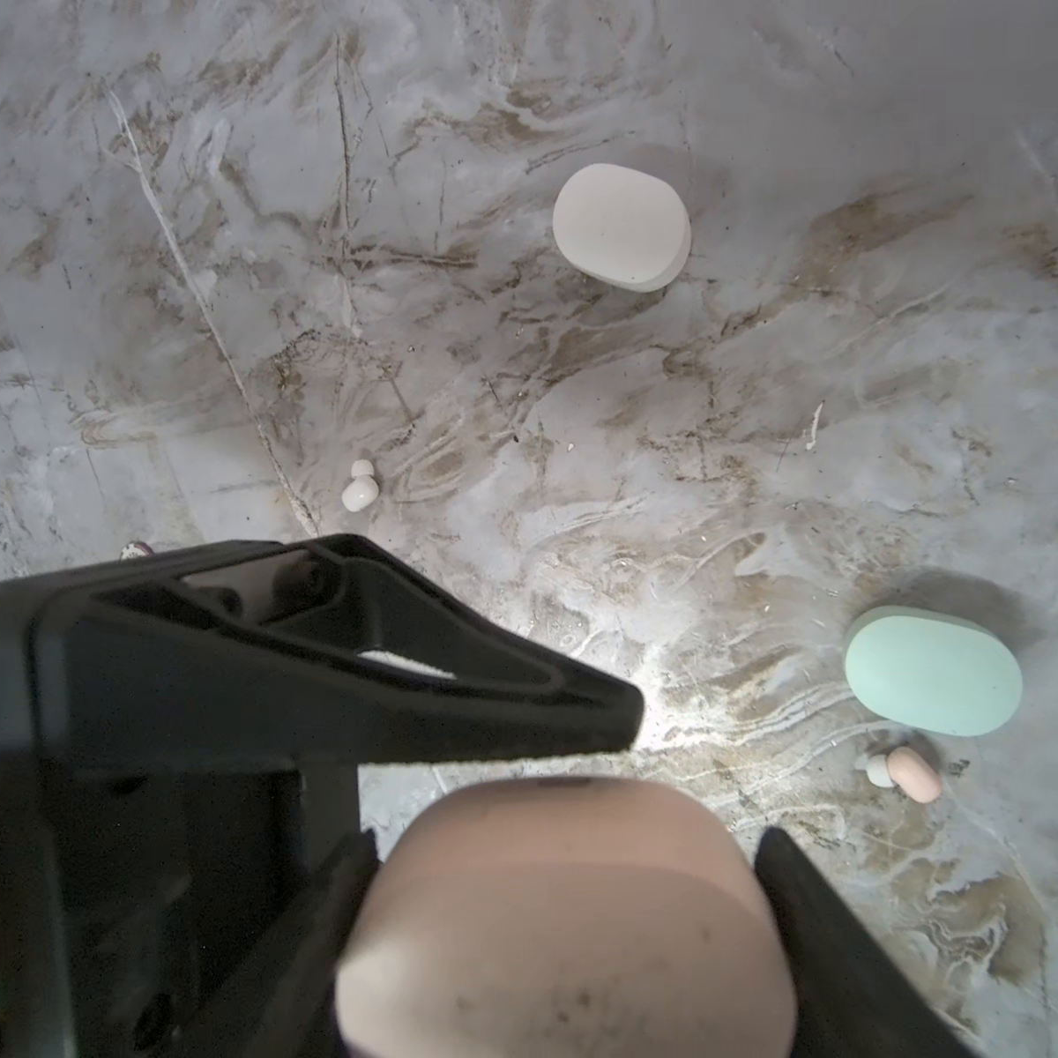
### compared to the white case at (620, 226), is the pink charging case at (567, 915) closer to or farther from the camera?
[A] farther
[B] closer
B

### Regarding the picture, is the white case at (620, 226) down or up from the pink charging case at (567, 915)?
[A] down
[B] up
B

